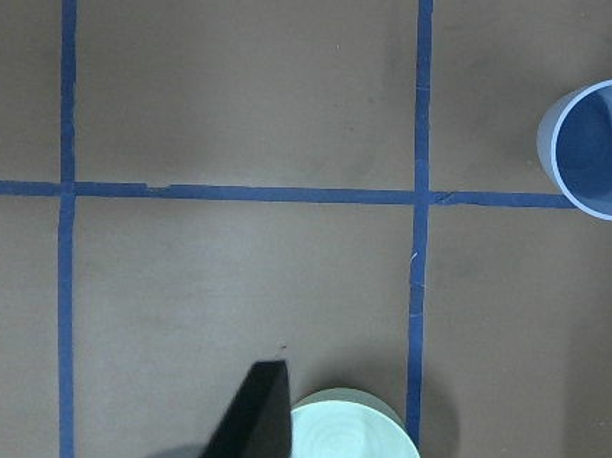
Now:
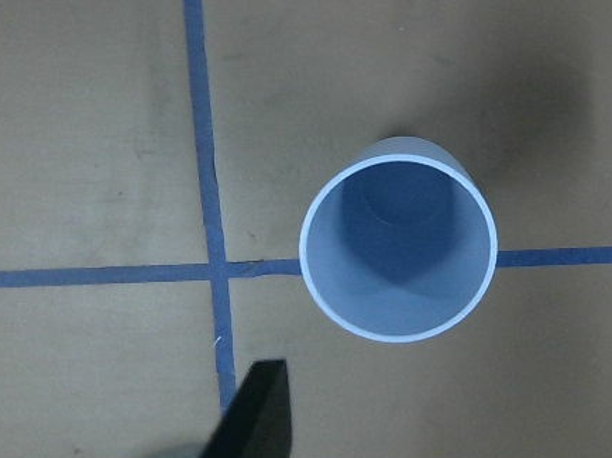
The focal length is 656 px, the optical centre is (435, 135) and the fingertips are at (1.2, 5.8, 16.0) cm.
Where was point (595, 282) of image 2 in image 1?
out of view
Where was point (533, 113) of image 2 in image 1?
out of view
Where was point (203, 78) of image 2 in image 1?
[427, 43]
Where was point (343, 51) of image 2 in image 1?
[535, 29]
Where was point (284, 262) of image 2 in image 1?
[473, 194]
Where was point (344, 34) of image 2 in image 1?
[537, 16]
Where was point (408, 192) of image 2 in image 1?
[575, 144]
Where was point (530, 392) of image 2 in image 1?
out of view
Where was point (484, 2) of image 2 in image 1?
out of view
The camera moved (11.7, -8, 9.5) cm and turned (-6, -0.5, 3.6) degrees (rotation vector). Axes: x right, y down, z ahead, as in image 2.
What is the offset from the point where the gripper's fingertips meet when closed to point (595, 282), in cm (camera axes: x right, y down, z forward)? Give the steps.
Match in image 1: out of view, so can't triangulate
Depth by eye ≈ 37.4 cm
Right of the camera = (x − centre x) × depth / focal length = (595 − 435) × 37.4 / 656 = 9.1 cm
Down from the camera = (y − centre y) × depth / focal length = (282 − 135) × 37.4 / 656 = 8.4 cm
Offset = (right, down, depth) − fingertips = (9.1, 8.4, 37.4) − (1.2, 5.8, 16.0) = (7.9, 2.6, 21.4) cm
If I closed now, would that point be between the fingertips? no
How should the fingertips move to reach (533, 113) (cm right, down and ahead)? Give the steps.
Match in image 1: out of view, so can't triangulate
Depth by eye ≈ 35.7 cm
Right of the camera = (x − centre x) × depth / focal length = (533 − 435) × 35.7 / 656 = 5.3 cm
Down from the camera = (y − centre y) × depth / focal length = (113 − 135) × 35.7 / 656 = -1.2 cm
Offset = (right, down, depth) − fingertips = (5.3, -1.2, 35.7) − (1.2, 5.8, 16.0) = (4.1, -7.0, 19.7) cm
If I closed now, would that point be between the fingertips? no
